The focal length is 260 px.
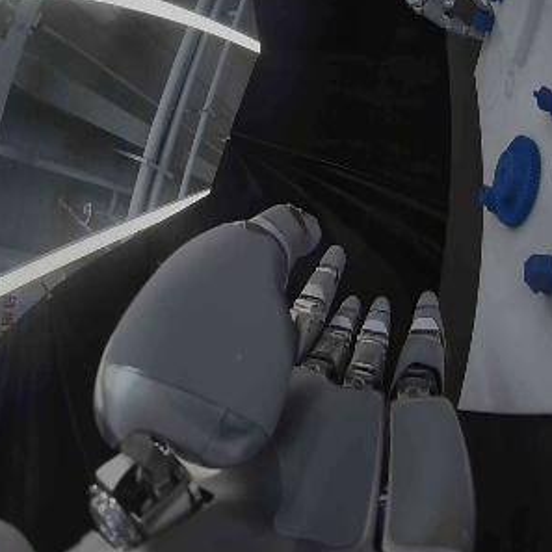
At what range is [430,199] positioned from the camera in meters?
1.041

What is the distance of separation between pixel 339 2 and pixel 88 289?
5.454ft

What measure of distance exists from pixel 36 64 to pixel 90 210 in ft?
4.062

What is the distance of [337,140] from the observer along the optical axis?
125.4cm

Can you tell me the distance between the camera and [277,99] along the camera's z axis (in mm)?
1430

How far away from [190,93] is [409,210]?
2.465 m

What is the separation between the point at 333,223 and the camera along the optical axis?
3.629 ft

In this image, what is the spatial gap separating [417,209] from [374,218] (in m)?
0.214

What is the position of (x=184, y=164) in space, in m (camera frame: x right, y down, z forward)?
(-1.089, -1.052, 2.785)

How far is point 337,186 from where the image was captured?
1.209 m

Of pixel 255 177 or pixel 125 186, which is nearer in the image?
pixel 255 177

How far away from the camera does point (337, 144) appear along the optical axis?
1.252m

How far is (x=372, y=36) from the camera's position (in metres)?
1.077

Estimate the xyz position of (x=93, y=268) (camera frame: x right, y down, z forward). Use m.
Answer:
(-0.800, 0.004, 0.952)

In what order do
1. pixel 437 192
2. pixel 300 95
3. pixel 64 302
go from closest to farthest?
pixel 64 302, pixel 437 192, pixel 300 95

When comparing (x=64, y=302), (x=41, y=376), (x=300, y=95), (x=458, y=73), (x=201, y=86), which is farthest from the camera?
(x=201, y=86)

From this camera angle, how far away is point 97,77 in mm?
1595

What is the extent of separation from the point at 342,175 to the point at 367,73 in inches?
20.36

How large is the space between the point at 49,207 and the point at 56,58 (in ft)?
3.529

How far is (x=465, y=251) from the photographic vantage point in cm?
26.3

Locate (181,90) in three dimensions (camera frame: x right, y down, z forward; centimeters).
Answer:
(-100.7, -157.3, 228.0)

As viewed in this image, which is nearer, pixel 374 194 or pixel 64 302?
pixel 64 302

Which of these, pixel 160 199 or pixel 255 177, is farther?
pixel 160 199
